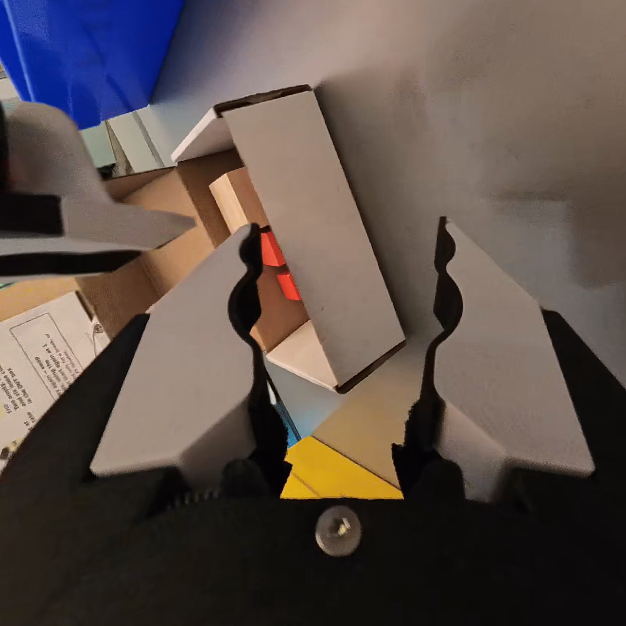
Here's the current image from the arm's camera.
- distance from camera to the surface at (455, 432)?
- 0.070 m
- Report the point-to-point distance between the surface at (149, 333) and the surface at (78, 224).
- 0.084 m
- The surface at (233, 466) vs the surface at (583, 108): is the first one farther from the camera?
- No
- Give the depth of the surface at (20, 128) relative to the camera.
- 0.148 m
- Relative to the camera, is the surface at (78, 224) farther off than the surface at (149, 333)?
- Yes
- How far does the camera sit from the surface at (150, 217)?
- 0.174 m
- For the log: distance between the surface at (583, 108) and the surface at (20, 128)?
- 0.194 m
